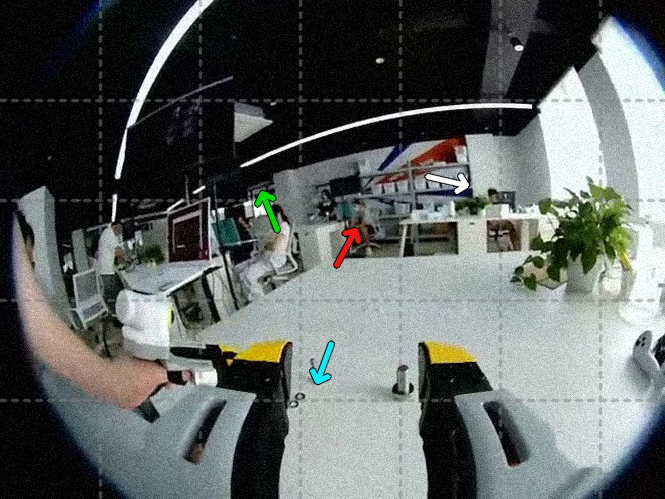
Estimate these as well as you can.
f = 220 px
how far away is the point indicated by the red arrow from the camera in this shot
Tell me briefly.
Roughly 4.38 metres from the viewpoint.
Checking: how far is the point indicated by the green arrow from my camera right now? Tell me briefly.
Somewhere near 4.97 metres.
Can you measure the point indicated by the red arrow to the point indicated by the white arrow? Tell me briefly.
The distance is about 2.62 metres.
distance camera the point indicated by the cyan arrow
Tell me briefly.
It's about 0.36 metres away.
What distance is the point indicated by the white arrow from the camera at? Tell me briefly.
4.07 metres from the camera.
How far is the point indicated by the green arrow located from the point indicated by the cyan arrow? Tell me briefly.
It comes to 5.29 metres.
